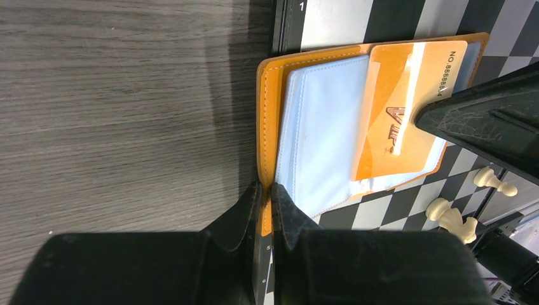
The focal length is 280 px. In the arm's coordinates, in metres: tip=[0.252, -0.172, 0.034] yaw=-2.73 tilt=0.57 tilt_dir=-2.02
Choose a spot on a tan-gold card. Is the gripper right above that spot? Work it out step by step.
Tan-gold card: at (414, 68)
Spot straight below the gripper: (246, 166)
Gap right in the picture ≈ 0.085 m
Gap up in the picture ≈ 0.058 m
Picture right, in the arm's axes = (cos(yaw), sin(yaw)) = (cos(-2.73), sin(-2.73)) = (-0.916, -0.400)
Picture up, in the arm's axes = (-sin(yaw), cos(yaw)) = (0.400, -0.916)
Move = gap right · picture right + gap up · picture up = 0.085 · (-0.916, -0.400) + 0.058 · (0.400, -0.916) = (-0.055, -0.087) m
New position = tip + move = (0.252, -0.172) + (-0.055, -0.087) = (0.197, -0.259) m
Length of the move = √((-0.055)² + (-0.087)²) = 0.103 m
Lined up (within 0.02 m)? 0.103 ≥ 0.02, so no
